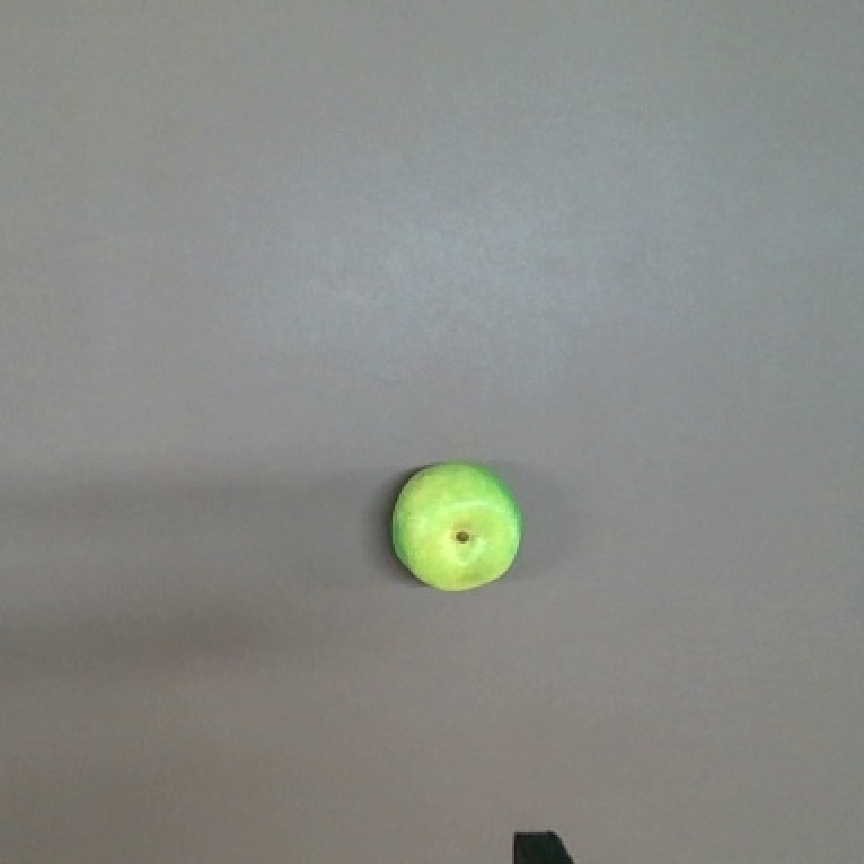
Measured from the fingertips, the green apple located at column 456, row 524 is 39.2cm away.
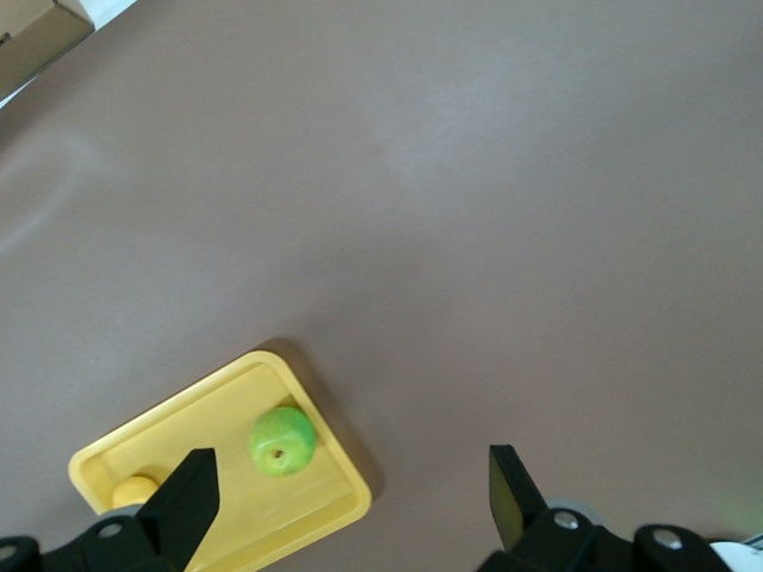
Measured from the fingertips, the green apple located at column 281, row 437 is 42.4cm away.
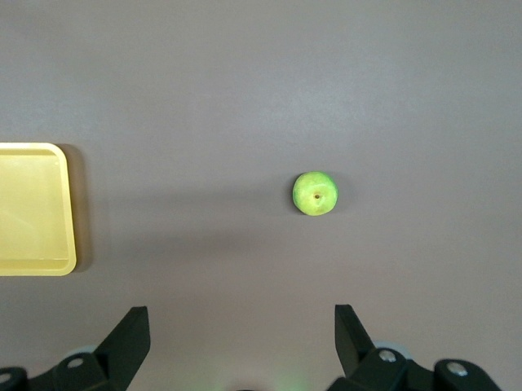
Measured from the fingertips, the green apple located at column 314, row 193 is 41.4cm away.
